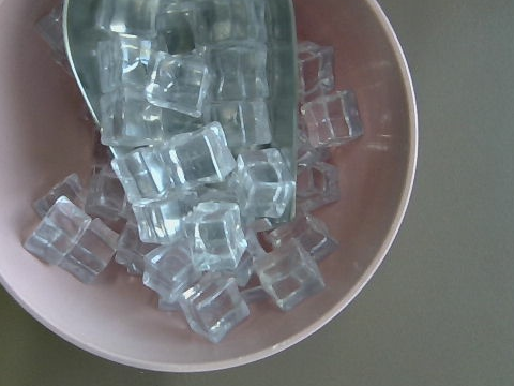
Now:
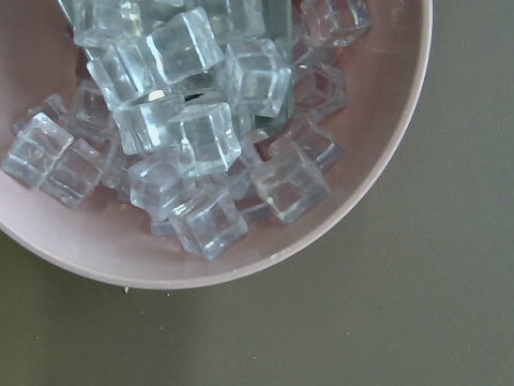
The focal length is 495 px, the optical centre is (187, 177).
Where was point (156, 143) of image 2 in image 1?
[171, 233]
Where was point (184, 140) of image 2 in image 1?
[197, 236]
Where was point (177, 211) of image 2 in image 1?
[186, 295]
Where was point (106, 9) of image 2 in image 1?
[131, 112]
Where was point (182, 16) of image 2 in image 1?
[202, 131]
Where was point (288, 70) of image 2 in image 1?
[293, 182]
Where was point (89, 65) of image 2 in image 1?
[113, 162]
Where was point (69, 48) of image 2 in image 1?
[87, 131]
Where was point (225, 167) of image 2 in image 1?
[233, 262]
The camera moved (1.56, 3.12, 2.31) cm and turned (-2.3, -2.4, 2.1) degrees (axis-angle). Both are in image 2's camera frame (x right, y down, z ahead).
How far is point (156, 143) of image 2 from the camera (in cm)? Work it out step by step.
Match in image 1: (171, 233)
Lens distortion: small
Corrected for the turn = (171, 233) rotated by (2.3, 2.4, -2.1) degrees = (193, 213)
Disparity in y = 213 - 143 = 70 px
Pixels from centre = 213 - 177 = 36 px
Depth = (focal length × move down - pixels from centre × move ahead) / disparity = (495 × 3.12 - 36 × 2.31) / 70 = (1544.4 - 83.16) / 70 = 1461.24 / 70 = 20.9 cm
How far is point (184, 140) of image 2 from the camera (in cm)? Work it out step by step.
Match in image 1: (197, 236)
Lens distortion: small
Corrected for the turn = (197, 236) rotated by (2.3, 2.4, -2.1) degrees = (219, 215)
Disparity in y = 215 - 140 = 75 px
Pixels from centre = 215 - 177 = 38 px
Depth = (focal length × move down - pixels from centre × move ahead) / disparity = (495 × 3.12 - 38 × 2.31) / 75 = (1544.4 - 87.78) / 75 = 1456.62 / 75 = 19.4 cm
